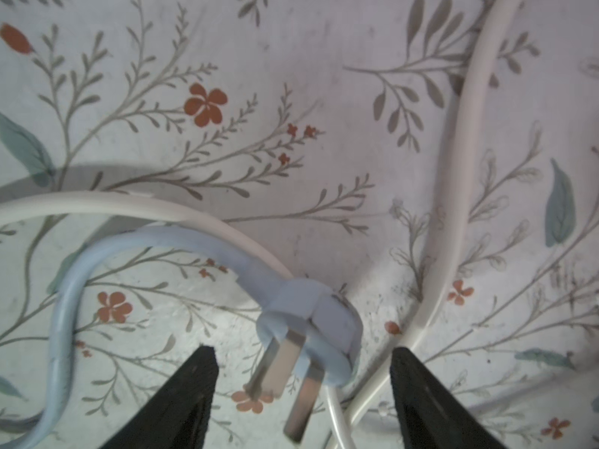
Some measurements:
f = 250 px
<question>What depth would a depth sensor at the camera report for the blue plug at (312, 330)? I need it in centimetres. Format: JSON</question>
<answer>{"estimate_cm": 7.7}</answer>
<question>What depth would a depth sensor at the camera report for the point at (187, 218)? I need it in centimetres. Format: JSON</question>
<answer>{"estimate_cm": 10.2}</answer>
<question>What depth would a depth sensor at the camera report for the point at (404, 185)? I need it in centimetres. Format: JSON</question>
<answer>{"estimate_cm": 9.9}</answer>
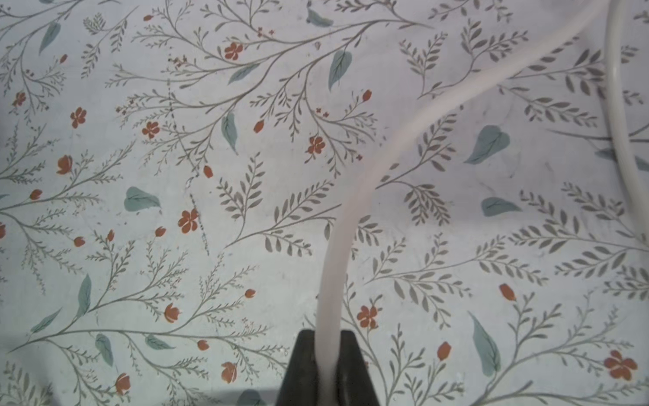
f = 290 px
<question>What depth would a depth sensor at the camera report for the point at (635, 34)? I need it in centimetres. Format: JSON</question>
<answer>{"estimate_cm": 18.9}</answer>
<question>What depth would a depth sensor at the camera report for the point at (487, 218)? I need it in centimetres. Format: JSON</question>
<answer>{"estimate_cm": 18.8}</answer>
<question>What depth would a depth sensor at the camera report for the point at (316, 210)? I need it in centimetres. Format: JSON</question>
<answer>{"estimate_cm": 20.7}</answer>
